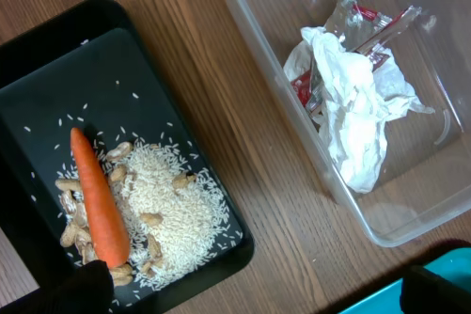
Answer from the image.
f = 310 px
In camera coordinates, the black tray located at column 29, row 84 has a depth of 0.291 meters.
Looking through the camera, the carrot is about 0.281 meters away.
Aiming the tool tip at the black tray without moving forward requires 0.220 meters left and 0.019 meters up.
Relative to the jaws, the side-to-side position of the carrot is 0.142 meters left.
